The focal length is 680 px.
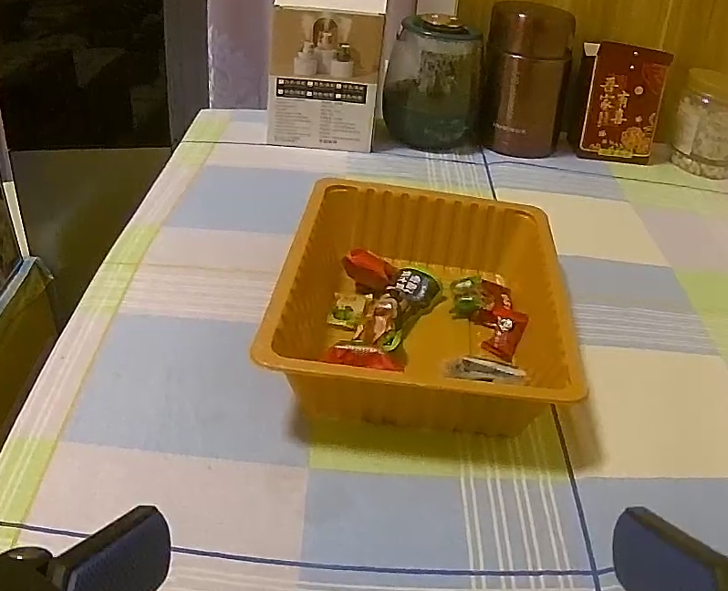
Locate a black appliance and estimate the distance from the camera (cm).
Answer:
(97,36), 93.4 cm

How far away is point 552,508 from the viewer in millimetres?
407

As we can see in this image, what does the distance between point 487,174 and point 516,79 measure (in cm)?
13.3

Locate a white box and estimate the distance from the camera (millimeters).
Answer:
(325, 72), 781 millimeters

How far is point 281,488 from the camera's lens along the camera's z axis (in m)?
0.411

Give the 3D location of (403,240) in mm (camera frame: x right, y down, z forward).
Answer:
(36, -51, 630)

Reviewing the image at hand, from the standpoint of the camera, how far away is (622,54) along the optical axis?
31.01 inches

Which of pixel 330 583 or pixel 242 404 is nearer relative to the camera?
pixel 330 583

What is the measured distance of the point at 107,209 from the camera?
110.6 cm

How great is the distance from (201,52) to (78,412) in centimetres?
87.2

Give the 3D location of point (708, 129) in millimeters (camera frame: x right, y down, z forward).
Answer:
(468, -235, 834)

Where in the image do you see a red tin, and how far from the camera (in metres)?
(626, 104), 0.827 metres

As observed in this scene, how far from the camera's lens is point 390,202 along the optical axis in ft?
2.029

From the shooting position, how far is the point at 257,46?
5.631ft

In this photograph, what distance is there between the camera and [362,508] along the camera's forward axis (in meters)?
0.402

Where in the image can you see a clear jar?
(712, 122)

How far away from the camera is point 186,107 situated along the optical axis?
1091mm

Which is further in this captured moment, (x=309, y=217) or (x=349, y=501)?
(x=309, y=217)

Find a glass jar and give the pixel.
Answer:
(434, 81)

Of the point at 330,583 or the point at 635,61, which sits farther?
the point at 635,61

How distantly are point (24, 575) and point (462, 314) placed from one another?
504 millimetres

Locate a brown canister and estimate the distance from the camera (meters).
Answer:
[530, 81], 0.815 meters

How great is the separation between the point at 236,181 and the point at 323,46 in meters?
0.187
